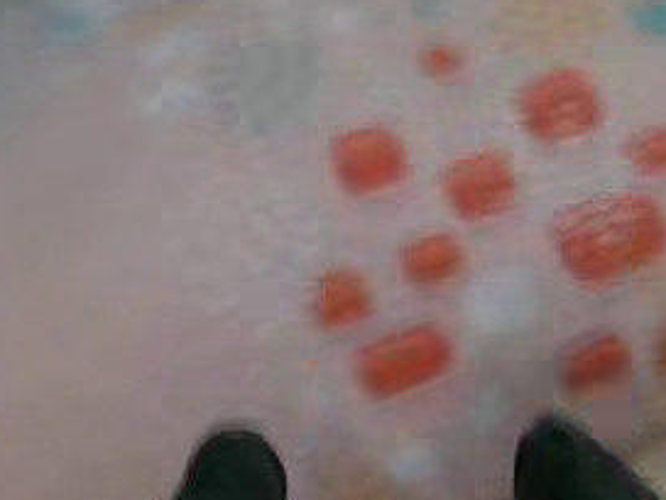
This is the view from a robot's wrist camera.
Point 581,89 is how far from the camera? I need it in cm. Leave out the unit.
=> 41.3
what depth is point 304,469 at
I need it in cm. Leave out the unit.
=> 36.9
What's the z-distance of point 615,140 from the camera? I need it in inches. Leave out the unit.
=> 15.8
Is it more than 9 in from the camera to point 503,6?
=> Yes
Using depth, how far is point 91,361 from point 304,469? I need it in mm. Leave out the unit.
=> 87
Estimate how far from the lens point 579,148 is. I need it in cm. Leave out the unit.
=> 39.8
